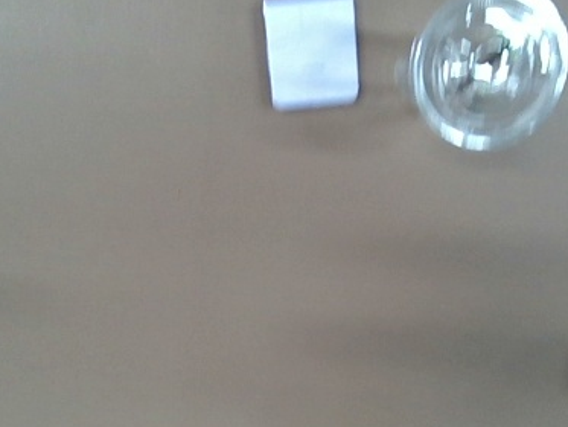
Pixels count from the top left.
depth reading for the surface at (392, 229) (mm) = 555
the surface at (322, 421) z-depth (mm) = 592
the surface at (194, 69) z distance from camera (mm) = 519
